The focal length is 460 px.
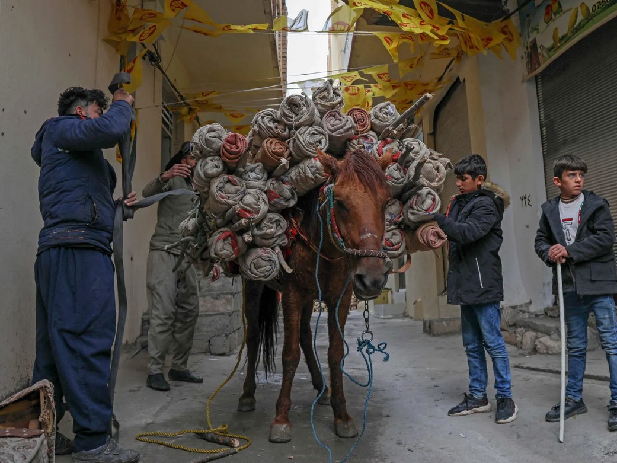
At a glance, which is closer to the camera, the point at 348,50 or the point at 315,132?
the point at 315,132

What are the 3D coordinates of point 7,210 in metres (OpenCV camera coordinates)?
(-1.90, -0.13, 2.97)

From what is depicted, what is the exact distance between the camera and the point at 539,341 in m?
5.00

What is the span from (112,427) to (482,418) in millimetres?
2420

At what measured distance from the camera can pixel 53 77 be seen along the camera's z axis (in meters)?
3.71

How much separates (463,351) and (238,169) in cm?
408

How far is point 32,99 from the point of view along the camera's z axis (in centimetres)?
333

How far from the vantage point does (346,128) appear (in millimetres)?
2917

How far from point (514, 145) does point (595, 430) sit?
14.5 feet

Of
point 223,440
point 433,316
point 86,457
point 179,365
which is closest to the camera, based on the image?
point 86,457

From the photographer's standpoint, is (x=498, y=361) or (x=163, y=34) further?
(x=163, y=34)

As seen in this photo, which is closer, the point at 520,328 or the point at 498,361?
the point at 498,361

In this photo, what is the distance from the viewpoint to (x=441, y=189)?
3027 mm

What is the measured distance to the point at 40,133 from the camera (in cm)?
271

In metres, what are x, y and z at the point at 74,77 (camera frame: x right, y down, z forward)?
(-2.07, -1.37, 4.15)

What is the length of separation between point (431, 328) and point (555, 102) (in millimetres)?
3799

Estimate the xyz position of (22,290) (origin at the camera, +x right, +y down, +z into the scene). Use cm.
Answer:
(-188, 39, 310)

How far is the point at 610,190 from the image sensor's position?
4935mm

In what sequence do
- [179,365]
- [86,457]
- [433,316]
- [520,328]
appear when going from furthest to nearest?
[433,316] → [520,328] → [179,365] → [86,457]

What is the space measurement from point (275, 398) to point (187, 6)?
14.4 ft

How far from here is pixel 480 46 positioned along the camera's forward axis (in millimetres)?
5734

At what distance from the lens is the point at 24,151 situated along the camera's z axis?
3180 millimetres

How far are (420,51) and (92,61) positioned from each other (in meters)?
4.96
